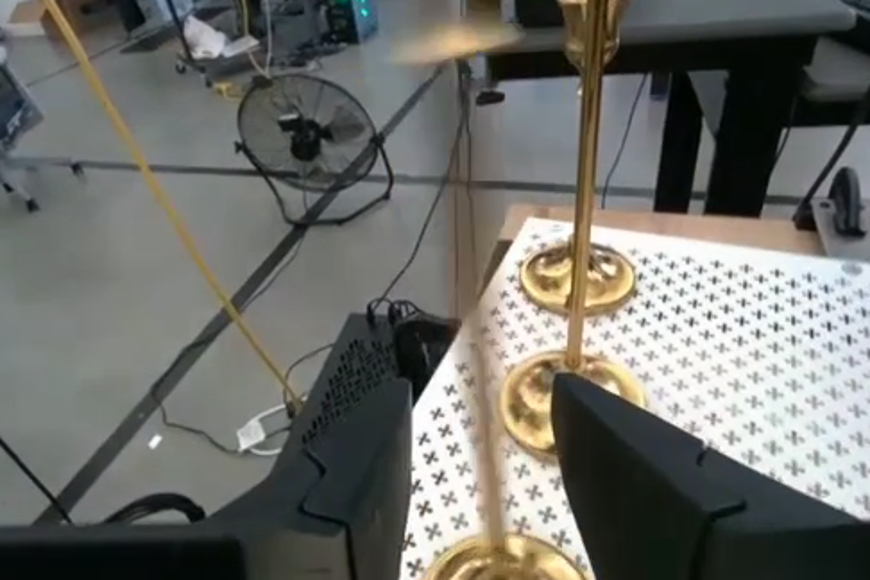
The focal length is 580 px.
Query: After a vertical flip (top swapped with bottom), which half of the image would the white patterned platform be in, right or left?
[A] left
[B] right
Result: B
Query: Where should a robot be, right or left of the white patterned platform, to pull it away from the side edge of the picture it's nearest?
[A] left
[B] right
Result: A
